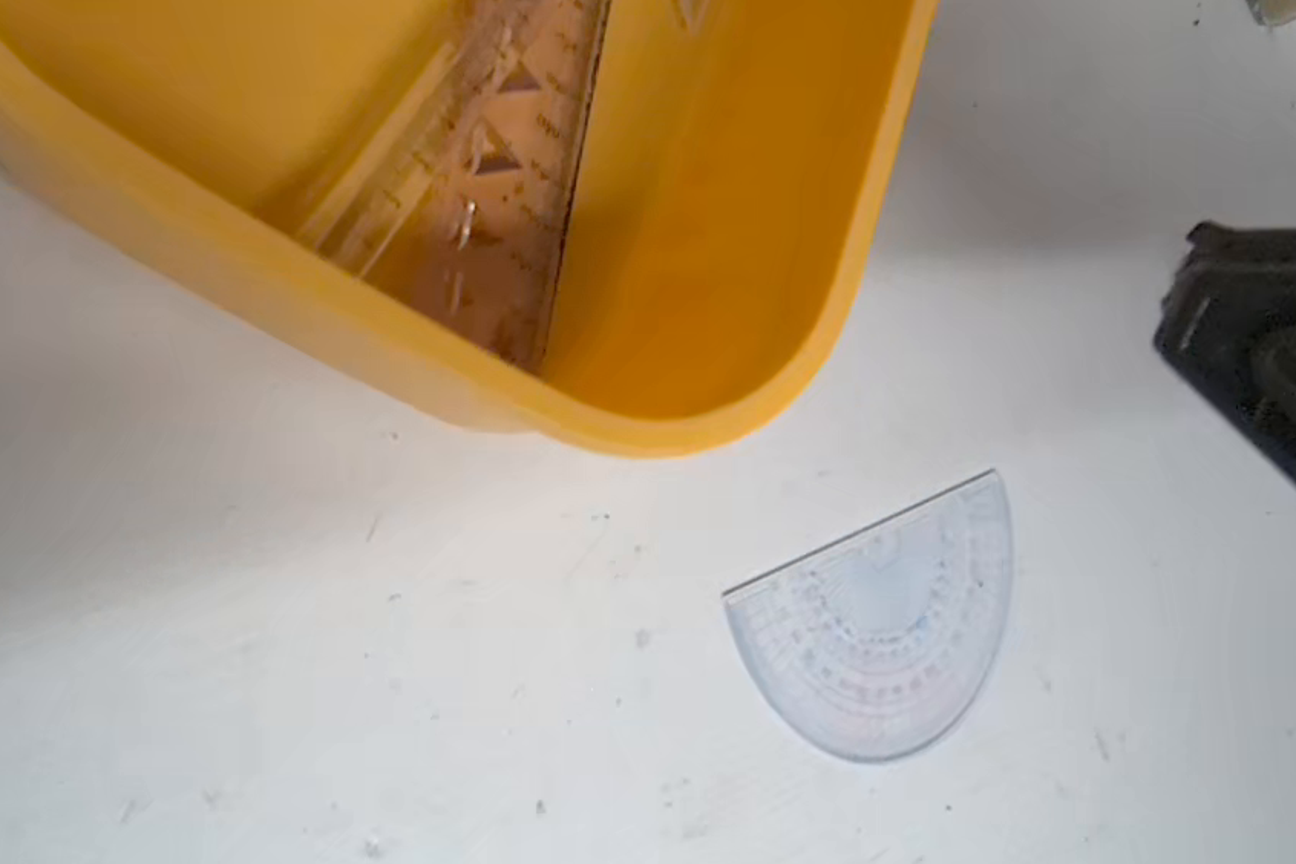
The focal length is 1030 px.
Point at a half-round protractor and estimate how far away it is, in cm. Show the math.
Location: (870, 631)
Edges: (855, 534), (946, 732)
Size in pixels = √((946 − 855)² + (732 − 534)²) = 218 px
Actual size ≈ 5.8 cm
Depth = focal length × actual size / size in pixels = 1030 × 5.8 / 218 = 27.4 cm
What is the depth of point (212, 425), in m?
0.192
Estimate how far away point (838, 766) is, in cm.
25.8
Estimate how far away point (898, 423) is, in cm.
28.3
